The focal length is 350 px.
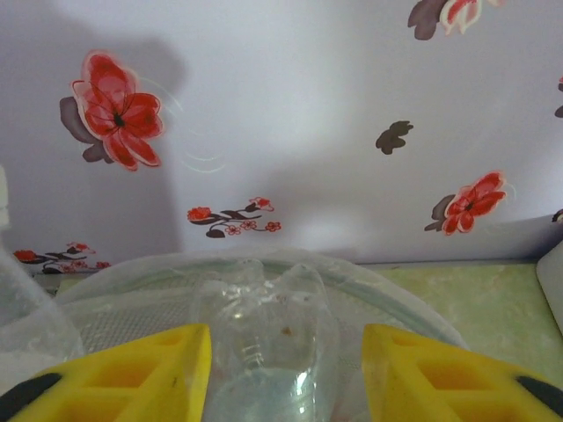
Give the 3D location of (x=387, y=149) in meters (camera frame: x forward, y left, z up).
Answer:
(0.364, -0.112, 0.064)

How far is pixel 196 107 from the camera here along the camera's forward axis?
30.9cm

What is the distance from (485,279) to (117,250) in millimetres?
524

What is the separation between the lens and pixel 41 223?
1.328 ft

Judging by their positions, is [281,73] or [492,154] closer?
[281,73]

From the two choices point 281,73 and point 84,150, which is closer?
point 281,73

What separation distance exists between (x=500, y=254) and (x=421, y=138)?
1.018 ft

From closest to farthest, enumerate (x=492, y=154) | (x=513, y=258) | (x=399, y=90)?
(x=399, y=90)
(x=492, y=154)
(x=513, y=258)

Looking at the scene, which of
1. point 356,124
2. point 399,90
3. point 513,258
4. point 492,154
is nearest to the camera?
point 399,90

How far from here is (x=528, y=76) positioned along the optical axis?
0.311 m

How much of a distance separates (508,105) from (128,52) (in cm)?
34.8

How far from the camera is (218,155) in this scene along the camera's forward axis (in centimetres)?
35.1

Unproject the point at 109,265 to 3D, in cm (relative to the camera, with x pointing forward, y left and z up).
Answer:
(47.9, 24.0, -7.7)

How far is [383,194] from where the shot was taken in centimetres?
41.7

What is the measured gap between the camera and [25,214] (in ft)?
1.283

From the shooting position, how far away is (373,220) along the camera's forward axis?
1.485 feet

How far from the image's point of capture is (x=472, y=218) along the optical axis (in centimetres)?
46.8

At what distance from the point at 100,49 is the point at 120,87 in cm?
3.2

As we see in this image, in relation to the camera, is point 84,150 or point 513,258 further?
point 513,258

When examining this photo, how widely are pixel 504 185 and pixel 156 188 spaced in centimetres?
41.5

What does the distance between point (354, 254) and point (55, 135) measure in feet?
1.292

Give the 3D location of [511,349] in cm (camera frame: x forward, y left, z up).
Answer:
(44.3, -29.8, -18.0)

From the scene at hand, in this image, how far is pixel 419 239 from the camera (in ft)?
1.623
